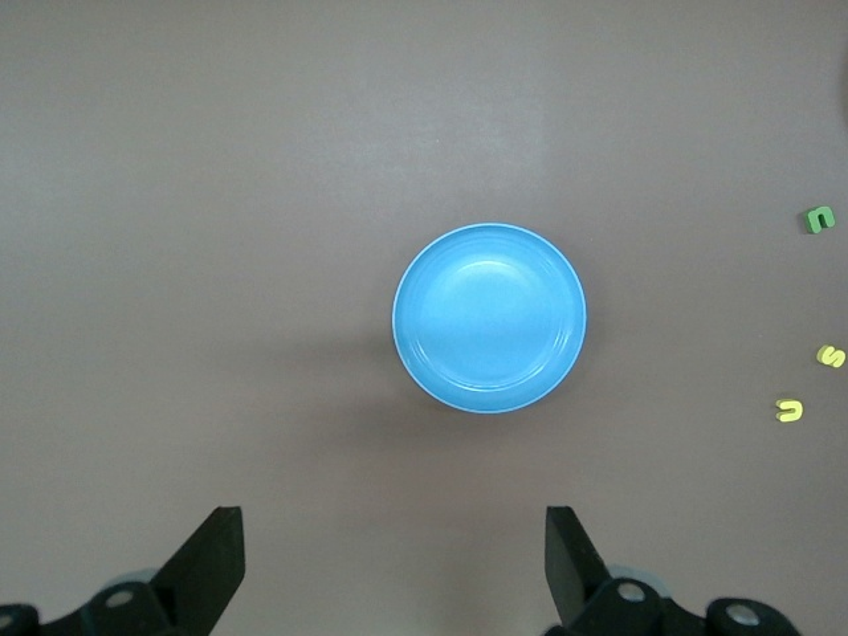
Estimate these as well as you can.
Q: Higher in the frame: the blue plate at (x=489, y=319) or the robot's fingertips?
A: the blue plate at (x=489, y=319)
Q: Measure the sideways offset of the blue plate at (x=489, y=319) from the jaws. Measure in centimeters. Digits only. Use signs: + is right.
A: +7.4
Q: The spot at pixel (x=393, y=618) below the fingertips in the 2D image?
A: yes
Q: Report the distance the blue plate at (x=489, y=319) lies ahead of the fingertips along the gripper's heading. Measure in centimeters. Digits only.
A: 38.1
